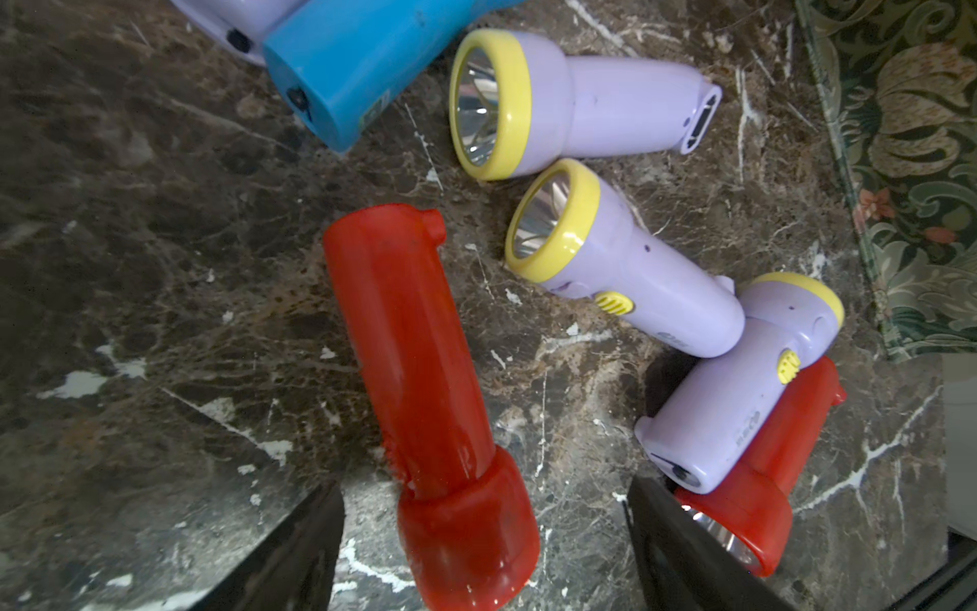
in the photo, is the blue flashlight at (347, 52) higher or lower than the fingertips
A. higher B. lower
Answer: A. higher
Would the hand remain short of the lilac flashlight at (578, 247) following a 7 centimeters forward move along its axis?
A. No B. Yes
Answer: A. No
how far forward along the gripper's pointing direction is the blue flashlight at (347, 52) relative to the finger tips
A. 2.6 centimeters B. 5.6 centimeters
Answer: B. 5.6 centimeters
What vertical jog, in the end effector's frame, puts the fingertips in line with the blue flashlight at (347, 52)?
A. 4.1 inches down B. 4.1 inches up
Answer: B. 4.1 inches up
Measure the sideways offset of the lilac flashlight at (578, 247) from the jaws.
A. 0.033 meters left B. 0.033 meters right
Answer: B. 0.033 meters right
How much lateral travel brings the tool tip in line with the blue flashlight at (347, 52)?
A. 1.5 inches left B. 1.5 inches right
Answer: A. 1.5 inches left
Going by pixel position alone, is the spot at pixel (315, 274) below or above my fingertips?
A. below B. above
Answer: B. above
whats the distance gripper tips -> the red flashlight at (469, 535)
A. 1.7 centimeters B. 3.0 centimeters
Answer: A. 1.7 centimeters
